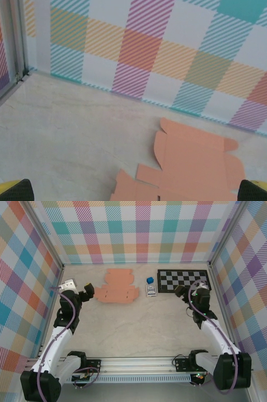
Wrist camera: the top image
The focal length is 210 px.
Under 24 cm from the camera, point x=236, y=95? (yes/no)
No
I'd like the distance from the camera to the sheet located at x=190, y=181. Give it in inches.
16.0 in
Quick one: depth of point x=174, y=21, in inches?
18.2 in
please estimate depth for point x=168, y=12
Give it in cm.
45.4 cm
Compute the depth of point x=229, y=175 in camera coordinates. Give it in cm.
44.3 cm
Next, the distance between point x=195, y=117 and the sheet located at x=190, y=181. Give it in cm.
21.0 cm
